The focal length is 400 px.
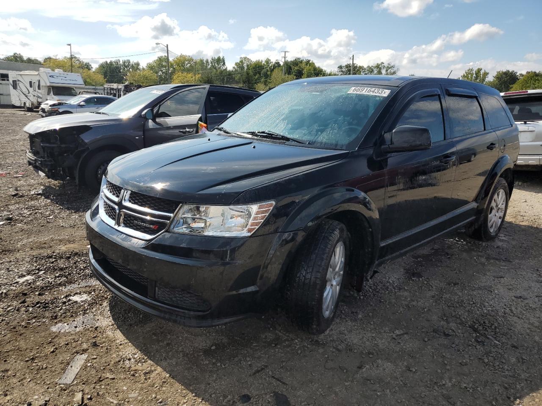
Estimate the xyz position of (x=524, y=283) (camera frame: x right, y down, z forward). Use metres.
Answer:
(2.41, 0.77, 3.83)

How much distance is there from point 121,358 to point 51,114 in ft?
63.9

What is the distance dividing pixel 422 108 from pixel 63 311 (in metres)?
3.31

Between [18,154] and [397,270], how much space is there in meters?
9.71

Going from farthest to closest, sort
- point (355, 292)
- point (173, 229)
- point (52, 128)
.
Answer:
point (52, 128)
point (355, 292)
point (173, 229)

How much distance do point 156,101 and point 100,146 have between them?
1202 millimetres

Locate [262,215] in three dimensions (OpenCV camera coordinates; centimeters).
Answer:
(-5, 7, 226)

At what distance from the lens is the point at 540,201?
7094mm

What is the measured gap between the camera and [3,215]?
5078mm

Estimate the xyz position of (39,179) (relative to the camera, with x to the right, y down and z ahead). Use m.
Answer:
(-4.08, -0.41, 7.09)

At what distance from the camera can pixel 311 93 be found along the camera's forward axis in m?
3.63

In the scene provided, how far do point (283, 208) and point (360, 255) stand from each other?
95 centimetres

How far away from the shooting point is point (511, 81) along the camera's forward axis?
71.9 meters

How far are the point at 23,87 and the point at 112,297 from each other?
34972mm

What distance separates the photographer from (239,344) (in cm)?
268

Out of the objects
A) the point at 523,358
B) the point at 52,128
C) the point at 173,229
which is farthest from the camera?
the point at 52,128

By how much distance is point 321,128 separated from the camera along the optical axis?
3172 mm

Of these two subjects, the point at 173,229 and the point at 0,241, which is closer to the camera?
the point at 173,229

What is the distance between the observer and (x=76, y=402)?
6.91ft

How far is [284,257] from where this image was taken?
236 cm

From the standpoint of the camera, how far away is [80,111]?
63.9 ft

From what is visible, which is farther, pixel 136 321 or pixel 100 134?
pixel 100 134

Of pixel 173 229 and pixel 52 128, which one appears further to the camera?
pixel 52 128
